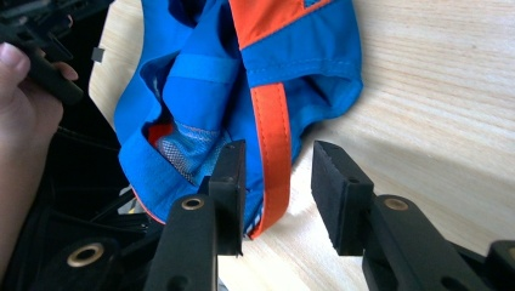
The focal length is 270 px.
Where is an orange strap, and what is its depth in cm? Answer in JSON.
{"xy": [269, 96], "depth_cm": 11.4}
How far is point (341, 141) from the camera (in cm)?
12.6
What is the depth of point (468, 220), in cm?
9.1
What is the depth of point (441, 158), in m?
0.098
